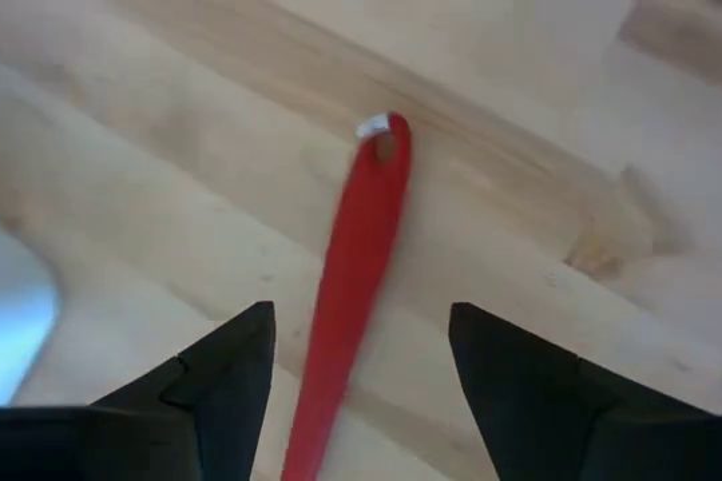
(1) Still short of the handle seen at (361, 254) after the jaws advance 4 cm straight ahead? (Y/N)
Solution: Y.
